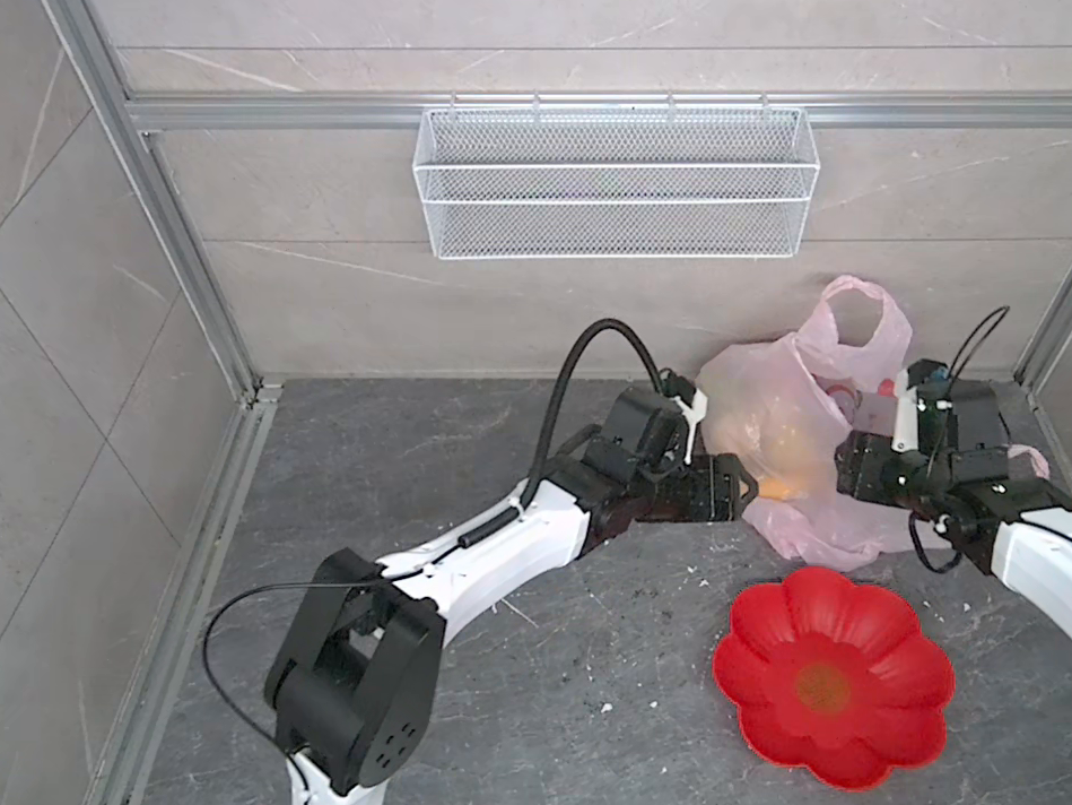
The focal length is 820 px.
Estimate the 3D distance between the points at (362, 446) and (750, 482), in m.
0.580
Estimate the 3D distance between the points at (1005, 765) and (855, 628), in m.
0.204
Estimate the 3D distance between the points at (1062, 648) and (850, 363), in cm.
42.1
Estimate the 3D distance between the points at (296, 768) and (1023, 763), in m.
0.739
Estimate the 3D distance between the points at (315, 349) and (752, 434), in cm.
65.3
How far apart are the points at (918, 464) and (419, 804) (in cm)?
60.1
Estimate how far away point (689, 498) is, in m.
0.804
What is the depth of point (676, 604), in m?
0.991
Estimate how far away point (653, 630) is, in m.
0.975
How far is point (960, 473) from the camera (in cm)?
68.1
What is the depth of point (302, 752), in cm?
54.7
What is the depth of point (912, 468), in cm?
76.4
